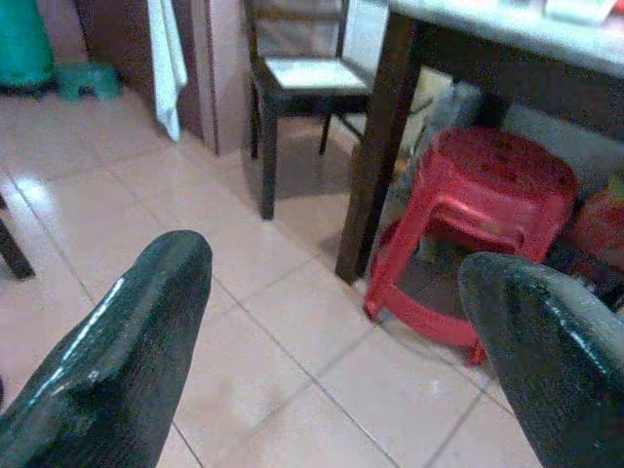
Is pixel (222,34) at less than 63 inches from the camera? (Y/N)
Y.
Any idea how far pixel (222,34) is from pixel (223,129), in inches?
It comes to 12.6 inches.
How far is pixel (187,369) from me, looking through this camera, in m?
0.089 meters from the camera.
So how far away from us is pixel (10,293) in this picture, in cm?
That's 94.6 centimeters.
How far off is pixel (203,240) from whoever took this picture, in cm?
Looks like 9.7 centimeters.
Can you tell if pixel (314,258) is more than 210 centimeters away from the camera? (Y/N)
N.
